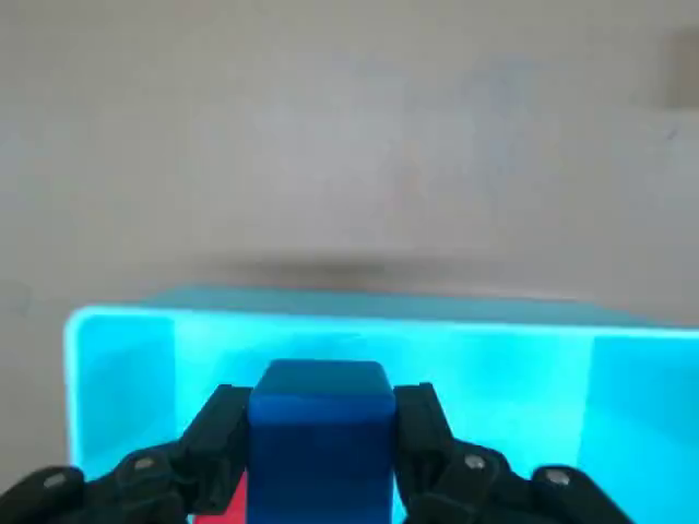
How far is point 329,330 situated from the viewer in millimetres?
294

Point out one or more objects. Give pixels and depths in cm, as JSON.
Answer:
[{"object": "blue block", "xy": [320, 437], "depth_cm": 12.1}]

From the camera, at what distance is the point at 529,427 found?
30.9 centimetres

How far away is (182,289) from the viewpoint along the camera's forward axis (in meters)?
0.278

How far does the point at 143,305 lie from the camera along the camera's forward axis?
0.205 m

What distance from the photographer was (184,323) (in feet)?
0.956

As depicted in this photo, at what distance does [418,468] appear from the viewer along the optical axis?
0.105m

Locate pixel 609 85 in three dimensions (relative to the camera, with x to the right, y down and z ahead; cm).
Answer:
(17.1, -12.1, 27.9)

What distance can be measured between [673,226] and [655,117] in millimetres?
76

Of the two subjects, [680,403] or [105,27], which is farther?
[105,27]

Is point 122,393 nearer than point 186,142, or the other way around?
point 122,393

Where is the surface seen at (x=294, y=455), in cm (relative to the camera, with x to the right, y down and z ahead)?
(-1.7, 5.5, 12.2)

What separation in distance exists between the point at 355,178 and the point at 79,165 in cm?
18.1

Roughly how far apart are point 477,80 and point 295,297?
7.24 inches

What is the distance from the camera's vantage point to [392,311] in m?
0.224

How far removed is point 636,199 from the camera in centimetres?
29.0

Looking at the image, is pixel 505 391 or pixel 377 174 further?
pixel 505 391

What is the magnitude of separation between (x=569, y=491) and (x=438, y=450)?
0.095 feet
